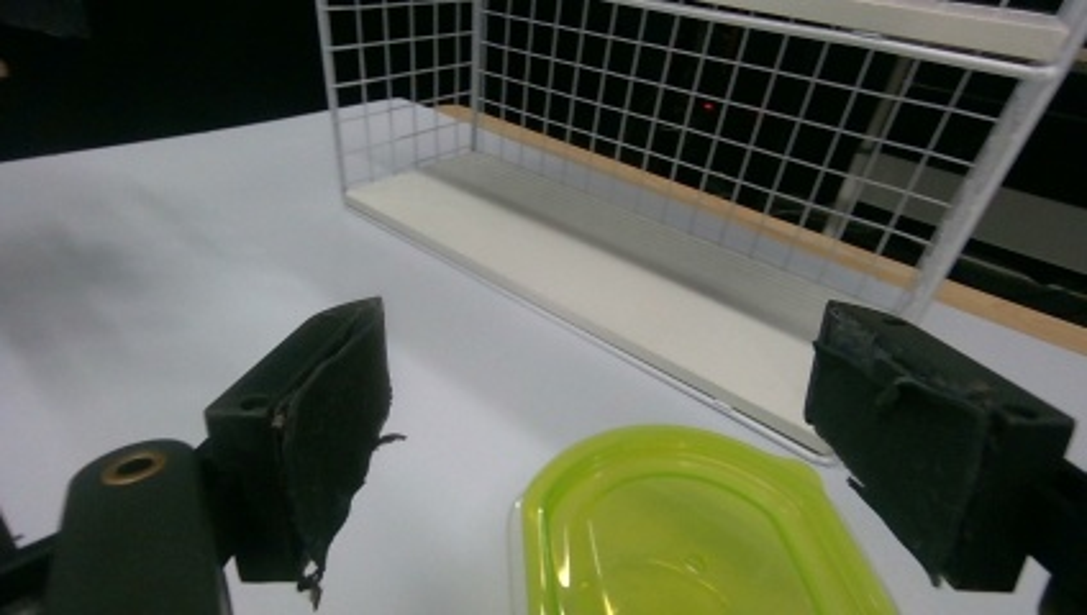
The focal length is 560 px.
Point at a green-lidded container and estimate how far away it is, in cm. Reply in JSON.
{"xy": [693, 531], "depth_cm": 18.6}
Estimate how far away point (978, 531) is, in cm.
6.5
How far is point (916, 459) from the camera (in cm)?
7.2
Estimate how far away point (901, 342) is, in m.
0.078
